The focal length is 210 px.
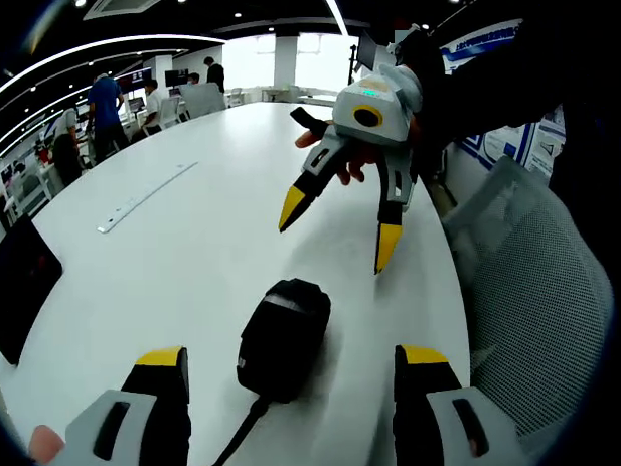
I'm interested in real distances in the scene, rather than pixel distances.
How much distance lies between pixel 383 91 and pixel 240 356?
0.221 meters

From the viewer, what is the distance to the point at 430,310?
21.4cm

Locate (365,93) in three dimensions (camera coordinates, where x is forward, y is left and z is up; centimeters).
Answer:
(14.5, -4.7, 11.6)

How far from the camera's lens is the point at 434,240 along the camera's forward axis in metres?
0.318

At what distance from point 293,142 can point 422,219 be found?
45.3cm

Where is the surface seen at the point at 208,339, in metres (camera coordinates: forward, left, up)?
(0.165, 0.094, -0.099)

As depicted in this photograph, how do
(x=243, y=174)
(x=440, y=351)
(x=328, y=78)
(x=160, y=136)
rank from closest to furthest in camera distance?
(x=440, y=351) → (x=243, y=174) → (x=160, y=136) → (x=328, y=78)

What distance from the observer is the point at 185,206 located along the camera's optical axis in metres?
0.320

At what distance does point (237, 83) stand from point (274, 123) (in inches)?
220.00

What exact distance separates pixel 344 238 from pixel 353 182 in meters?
0.183

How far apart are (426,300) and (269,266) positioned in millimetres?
196

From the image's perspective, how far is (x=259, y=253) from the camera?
0.257 m

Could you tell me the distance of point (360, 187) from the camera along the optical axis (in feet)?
1.385

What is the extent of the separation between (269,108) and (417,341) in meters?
1.527

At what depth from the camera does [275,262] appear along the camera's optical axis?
24.9 cm

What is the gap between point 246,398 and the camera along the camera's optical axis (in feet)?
0.428

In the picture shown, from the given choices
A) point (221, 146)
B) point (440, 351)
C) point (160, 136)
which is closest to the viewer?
point (440, 351)

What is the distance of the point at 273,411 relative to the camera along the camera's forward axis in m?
0.125

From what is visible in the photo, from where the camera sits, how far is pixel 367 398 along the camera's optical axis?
139mm

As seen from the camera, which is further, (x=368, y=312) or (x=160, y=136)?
(x=160, y=136)

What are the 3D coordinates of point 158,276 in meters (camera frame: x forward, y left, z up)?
(0.208, 0.184, -0.050)

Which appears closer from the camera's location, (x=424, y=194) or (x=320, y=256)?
(x=320, y=256)

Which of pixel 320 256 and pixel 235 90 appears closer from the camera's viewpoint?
pixel 320 256
